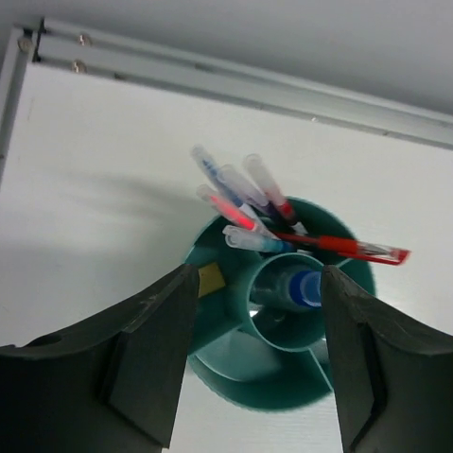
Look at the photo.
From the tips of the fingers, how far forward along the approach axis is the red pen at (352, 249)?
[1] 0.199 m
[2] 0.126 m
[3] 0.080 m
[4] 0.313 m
3
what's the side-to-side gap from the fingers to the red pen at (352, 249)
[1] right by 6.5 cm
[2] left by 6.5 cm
1
